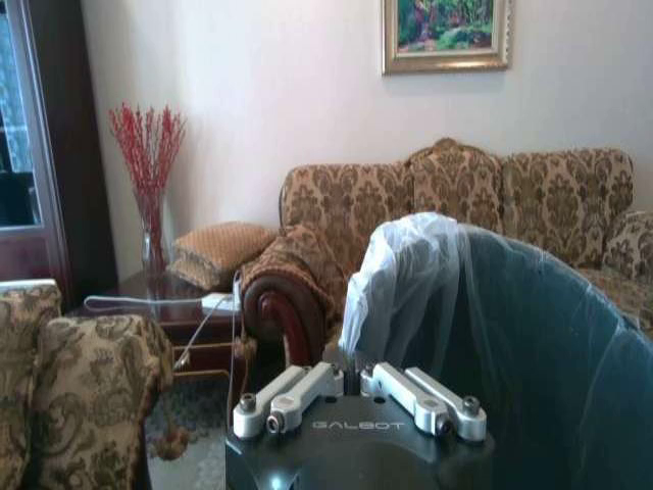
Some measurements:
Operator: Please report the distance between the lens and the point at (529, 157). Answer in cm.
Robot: 199
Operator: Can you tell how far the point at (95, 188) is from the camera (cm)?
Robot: 205
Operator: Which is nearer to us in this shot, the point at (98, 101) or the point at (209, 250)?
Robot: point at (209, 250)
